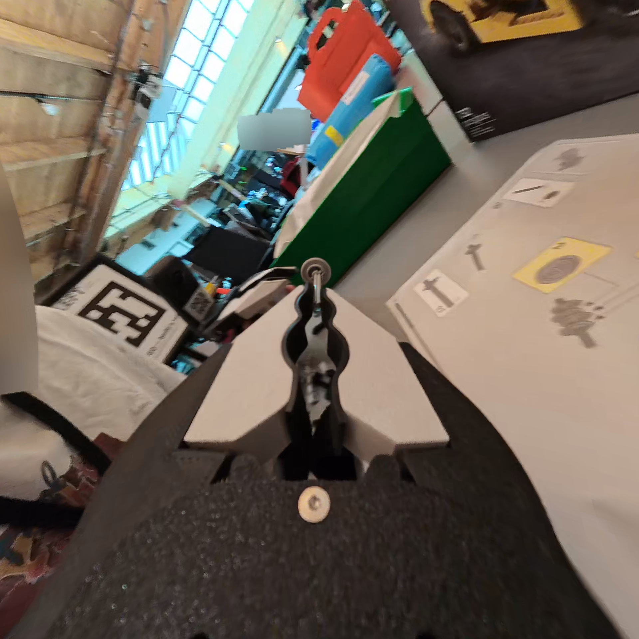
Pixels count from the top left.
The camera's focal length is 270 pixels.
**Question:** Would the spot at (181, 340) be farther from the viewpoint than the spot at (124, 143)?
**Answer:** No.

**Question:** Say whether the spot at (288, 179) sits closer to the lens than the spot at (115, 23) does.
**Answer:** Yes.

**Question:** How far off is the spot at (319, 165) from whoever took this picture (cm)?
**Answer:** 102.3 centimetres.

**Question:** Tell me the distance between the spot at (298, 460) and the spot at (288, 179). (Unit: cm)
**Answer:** 318.2 centimetres.

